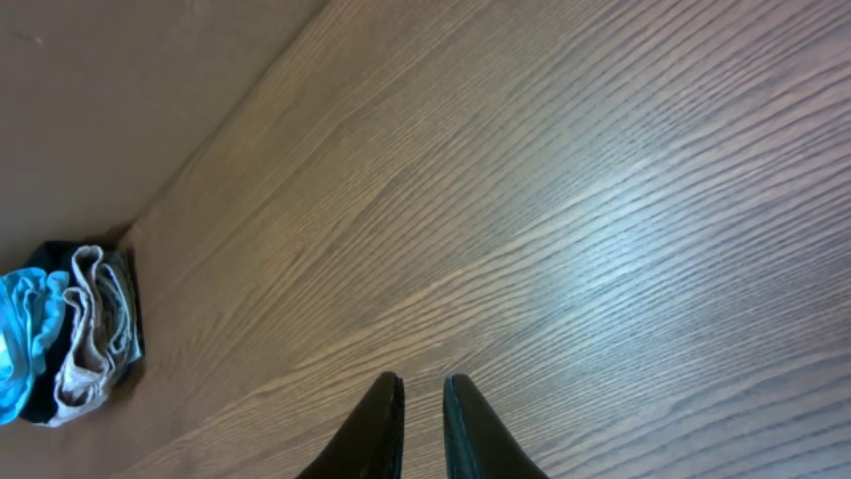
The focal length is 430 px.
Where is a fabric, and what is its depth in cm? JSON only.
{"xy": [101, 301], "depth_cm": 68.2}
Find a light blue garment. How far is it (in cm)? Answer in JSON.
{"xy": [31, 288], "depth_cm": 65.2}
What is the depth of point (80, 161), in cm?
57.7
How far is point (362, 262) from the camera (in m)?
0.467
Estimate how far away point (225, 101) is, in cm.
59.8
